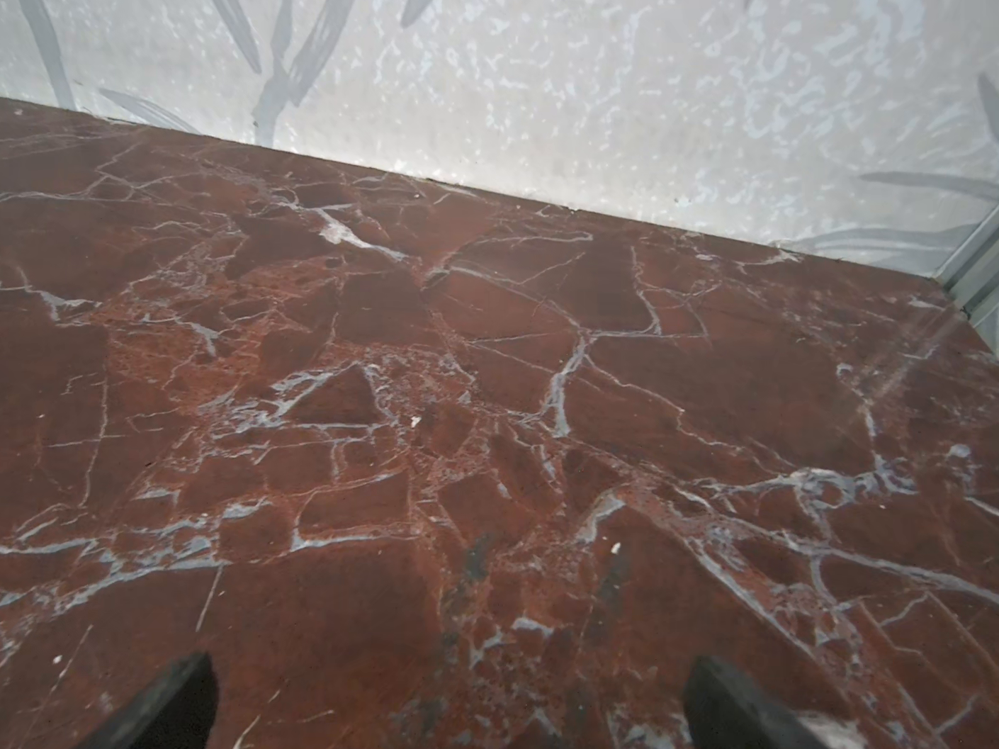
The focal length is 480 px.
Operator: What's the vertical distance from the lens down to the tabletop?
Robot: 0.177 m
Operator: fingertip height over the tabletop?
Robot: 0.073 m
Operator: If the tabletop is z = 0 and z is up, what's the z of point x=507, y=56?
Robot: 0.077 m
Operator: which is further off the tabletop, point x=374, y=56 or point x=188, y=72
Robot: point x=374, y=56
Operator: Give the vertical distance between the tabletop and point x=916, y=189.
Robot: 0.041 m
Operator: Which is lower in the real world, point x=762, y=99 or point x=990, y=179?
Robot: point x=990, y=179
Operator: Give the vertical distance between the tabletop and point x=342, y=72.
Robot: 0.049 m
